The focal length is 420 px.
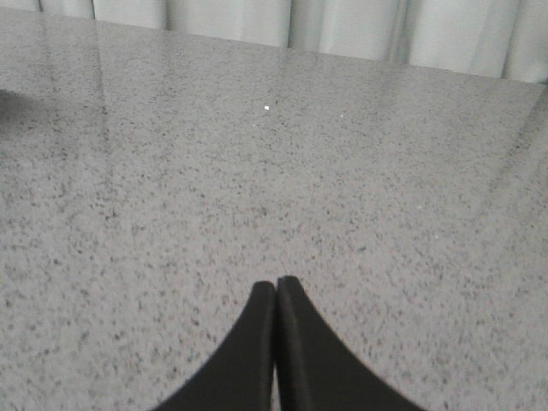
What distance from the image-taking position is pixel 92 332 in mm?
184

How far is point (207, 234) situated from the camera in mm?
244

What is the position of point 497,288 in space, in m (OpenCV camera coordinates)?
(0.121, 0.051, 0.234)

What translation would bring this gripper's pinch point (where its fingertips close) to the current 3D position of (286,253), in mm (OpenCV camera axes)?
(4, 1, 120)

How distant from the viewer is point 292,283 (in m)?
0.11

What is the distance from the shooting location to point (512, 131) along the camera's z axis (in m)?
0.41

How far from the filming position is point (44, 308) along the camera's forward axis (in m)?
0.19

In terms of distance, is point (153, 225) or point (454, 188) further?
point (454, 188)

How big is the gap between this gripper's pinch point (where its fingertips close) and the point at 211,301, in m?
0.09

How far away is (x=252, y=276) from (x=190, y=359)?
0.06m

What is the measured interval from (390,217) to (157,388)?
176 mm

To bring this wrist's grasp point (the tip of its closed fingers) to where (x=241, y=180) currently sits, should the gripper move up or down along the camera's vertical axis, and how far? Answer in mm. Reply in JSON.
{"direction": "up", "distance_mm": 43}

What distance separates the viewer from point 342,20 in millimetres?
542

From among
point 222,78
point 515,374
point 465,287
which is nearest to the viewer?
point 515,374

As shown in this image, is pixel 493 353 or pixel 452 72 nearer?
pixel 493 353

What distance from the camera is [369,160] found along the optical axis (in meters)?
0.34

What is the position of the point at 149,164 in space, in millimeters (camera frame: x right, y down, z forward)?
(-90, -22, 297)

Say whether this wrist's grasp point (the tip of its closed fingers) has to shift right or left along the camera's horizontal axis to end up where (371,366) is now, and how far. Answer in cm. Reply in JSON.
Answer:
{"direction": "right", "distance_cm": 4.0}

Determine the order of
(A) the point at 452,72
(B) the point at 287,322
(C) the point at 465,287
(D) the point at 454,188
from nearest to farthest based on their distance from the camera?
(B) the point at 287,322, (C) the point at 465,287, (D) the point at 454,188, (A) the point at 452,72

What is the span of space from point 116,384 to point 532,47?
603 millimetres

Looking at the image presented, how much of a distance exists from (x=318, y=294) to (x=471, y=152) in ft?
0.76

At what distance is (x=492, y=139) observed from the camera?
39.5 centimetres

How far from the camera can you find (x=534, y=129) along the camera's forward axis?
1.396 feet

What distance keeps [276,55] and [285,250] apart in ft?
1.18

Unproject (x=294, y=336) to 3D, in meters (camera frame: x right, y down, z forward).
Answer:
(0.003, 0.028, 0.084)

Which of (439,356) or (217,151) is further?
(217,151)

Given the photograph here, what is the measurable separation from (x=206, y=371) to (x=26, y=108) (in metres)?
0.35
